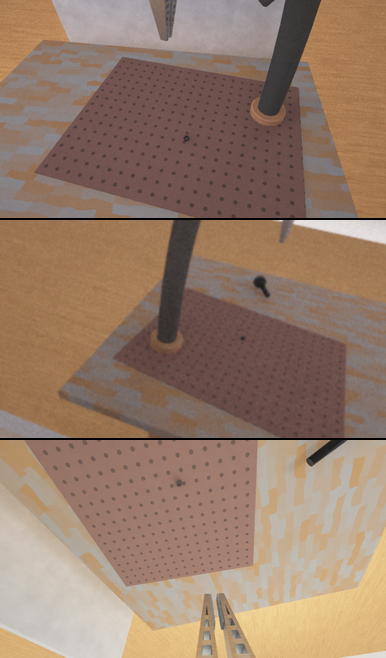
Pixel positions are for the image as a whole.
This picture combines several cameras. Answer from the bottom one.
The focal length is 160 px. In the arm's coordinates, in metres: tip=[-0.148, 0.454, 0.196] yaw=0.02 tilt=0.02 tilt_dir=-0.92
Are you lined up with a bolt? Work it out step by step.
Bolt: at (324, 451)
Going straight down, the gripper lands at: (195, 487)
Offset right in the picture ≈ 0.244 m
Offset up in the picture ≈ 0.062 m
Picture right, in the arm's axes = (cos(yaw), sin(yaw)) = (cos(0.02), sin(0.02)) = (1.000, 0.020)
Picture up, in the arm's axes = (-sin(yaw), cos(yaw)) = (-0.020, 1.000)
Move = offset right × picture right + offset up × picture up = 0.244 × (1.000, 0.020) + 0.062 × (-0.020, 1.000) = (0.243, 0.067) m
New position = tip + move = (-0.148, 0.454) + (0.243, 0.067) = (0.095, 0.521) m
Distance to move = √(0.243² + 0.067²) = 0.252 m
Lined up (within 0.02 m)? 0.252 ≥ 0.02, so no
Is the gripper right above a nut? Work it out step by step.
Nut: at (178, 485)
Going straight down, the gripper lands at: (195, 487)
Offset right in the picture ≈ -0.039 m
Offset up in the picture ≈ 0.008 m
Picture right, in the arm's axes = (cos(yaw), sin(yaw)) = (cos(0.02), sin(0.02)) = (1.000, 0.020)
Picture up, in the arm's axes = (-sin(yaw), cos(yaw)) = (-0.020, 1.000)
Move = offset right × picture right + offset up × picture up = -0.039 × (1.000, 0.020) + 0.008 × (-0.020, 1.000) = (-0.039, 0.007) m
New position = tip + move = (-0.148, 0.454) + (-0.039, 0.007) = (-0.187, 0.461) m
Distance to move = √((-0.039)² + 0.007²) = 0.040 m
Lined up (within 0.02 m)? 0.040 ≥ 0.02, so no
